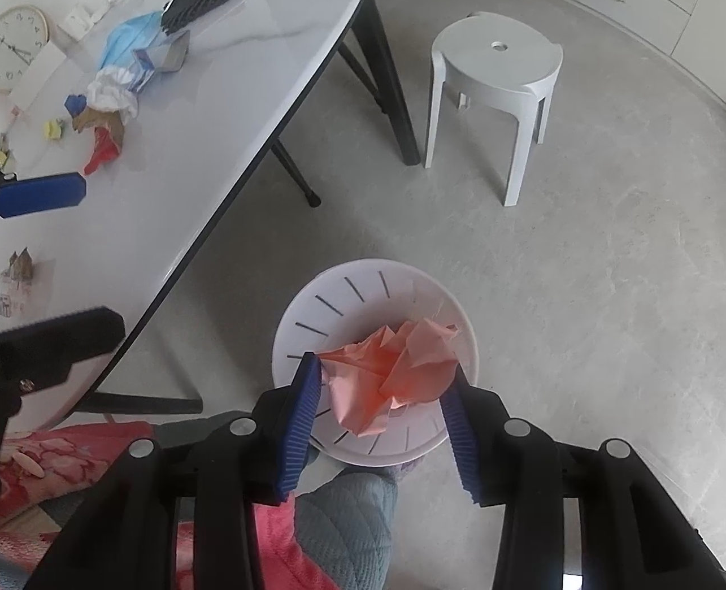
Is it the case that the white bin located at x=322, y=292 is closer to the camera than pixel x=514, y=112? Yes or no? yes
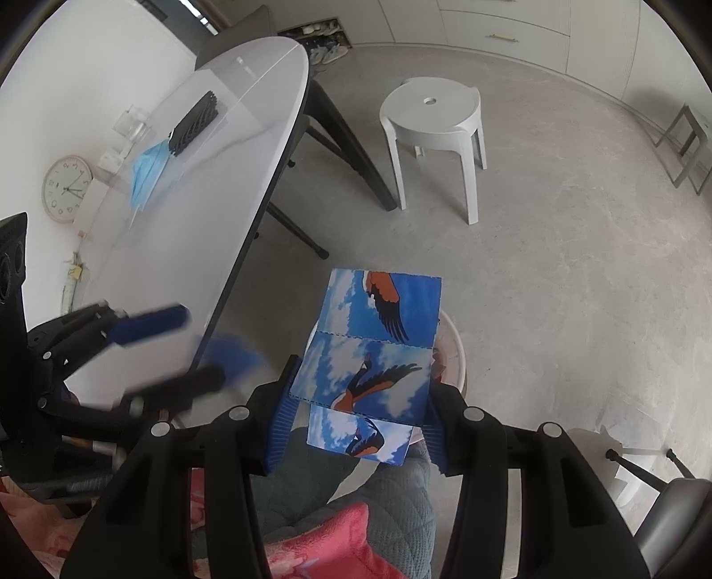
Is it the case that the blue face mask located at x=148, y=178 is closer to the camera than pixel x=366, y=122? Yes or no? yes
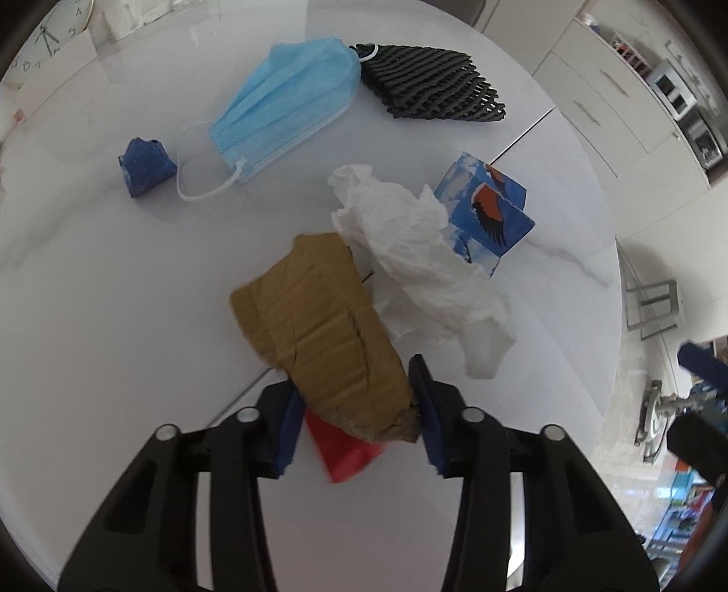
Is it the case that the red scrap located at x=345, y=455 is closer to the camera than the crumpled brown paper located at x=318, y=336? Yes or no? no
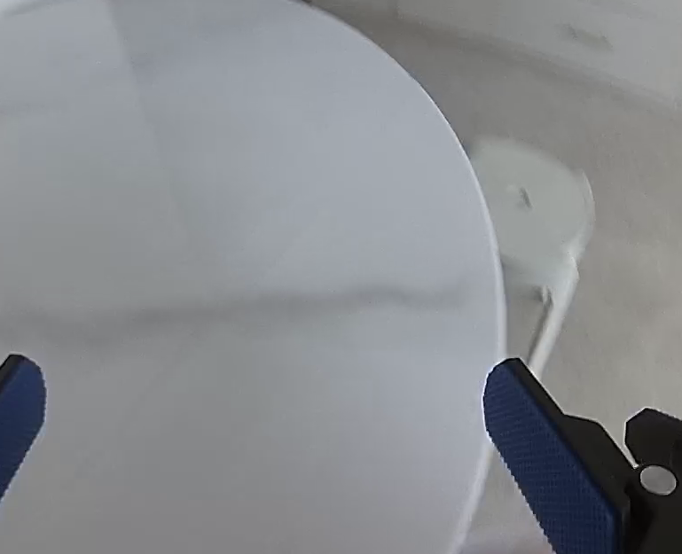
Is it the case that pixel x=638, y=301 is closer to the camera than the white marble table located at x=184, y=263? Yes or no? no
